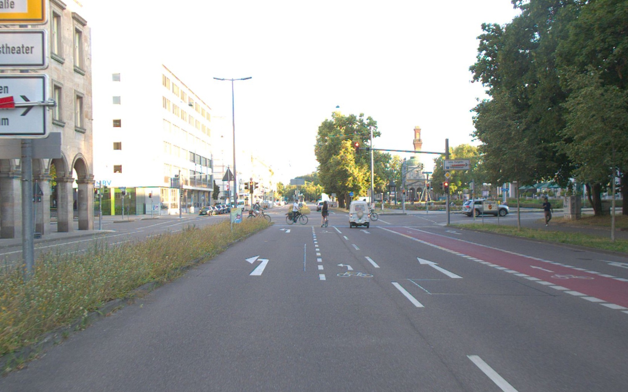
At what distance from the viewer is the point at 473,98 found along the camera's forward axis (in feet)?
141

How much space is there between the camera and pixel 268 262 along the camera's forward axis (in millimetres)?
15935

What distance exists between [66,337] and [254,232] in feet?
77.8

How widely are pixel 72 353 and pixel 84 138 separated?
38694mm

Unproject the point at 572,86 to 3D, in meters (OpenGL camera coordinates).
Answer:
(10.08, 4.08, -23.97)

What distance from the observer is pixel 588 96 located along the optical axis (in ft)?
73.6

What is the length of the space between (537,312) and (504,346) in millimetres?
2439

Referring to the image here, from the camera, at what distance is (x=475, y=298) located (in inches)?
400

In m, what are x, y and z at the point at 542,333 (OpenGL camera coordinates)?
(2.78, -1.60, -7.42)

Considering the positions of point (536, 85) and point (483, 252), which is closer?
point (483, 252)

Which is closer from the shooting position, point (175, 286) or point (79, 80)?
point (175, 286)

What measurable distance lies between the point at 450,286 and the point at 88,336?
6917 millimetres

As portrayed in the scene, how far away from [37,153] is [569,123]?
1909cm

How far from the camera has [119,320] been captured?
315 inches

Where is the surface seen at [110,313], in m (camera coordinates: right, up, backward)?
(-2.82, -1.55, -8.36)

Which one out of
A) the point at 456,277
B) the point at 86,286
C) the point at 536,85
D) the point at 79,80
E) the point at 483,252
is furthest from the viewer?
the point at 79,80

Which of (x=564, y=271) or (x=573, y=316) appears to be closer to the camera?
(x=573, y=316)

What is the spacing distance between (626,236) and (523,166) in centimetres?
831

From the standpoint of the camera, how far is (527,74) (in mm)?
34077

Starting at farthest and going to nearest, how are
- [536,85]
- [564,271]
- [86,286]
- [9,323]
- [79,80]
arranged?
[79,80]
[536,85]
[564,271]
[86,286]
[9,323]

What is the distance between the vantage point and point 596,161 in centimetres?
2282

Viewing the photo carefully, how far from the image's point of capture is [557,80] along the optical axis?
29.7 meters

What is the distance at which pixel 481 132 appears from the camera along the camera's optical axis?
40974mm
